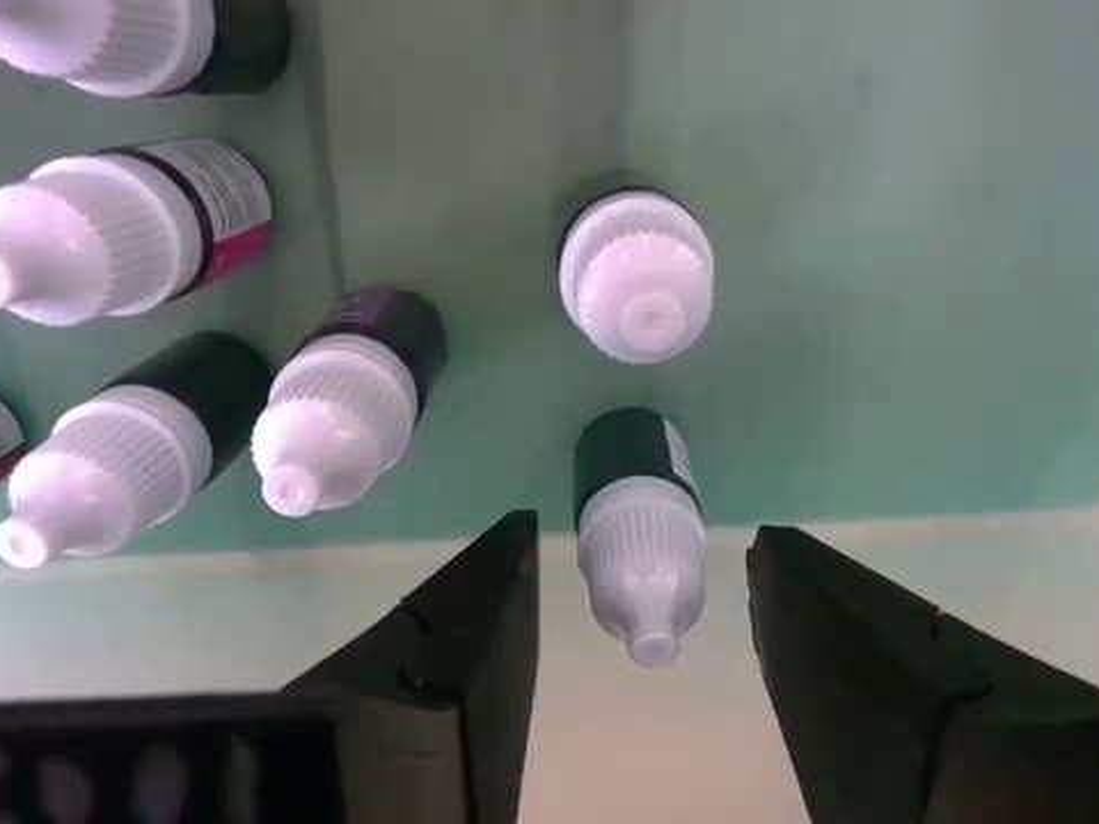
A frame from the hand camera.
### Measure the width of the small whitish bottle @ [353, 387] from the image. Measure in inches.
Edge to edge, the small whitish bottle @ [353, 387] spans 0.7 inches.

### How far into the scene is the small white-capped bottle @ [637, 504], counting from the camera, in inches?
Looking through the camera, the small white-capped bottle @ [637, 504] is about 3.9 inches away.

### Give me the depth of the small whitish bottle @ [353, 387]. Measure in inches.
Looking through the camera, the small whitish bottle @ [353, 387] is about 3.4 inches away.

### How wide is the small white-capped bottle @ [637, 504], so I know how far to open the claw, in inches?
The breadth of the small white-capped bottle @ [637, 504] is about 0.7 inches.

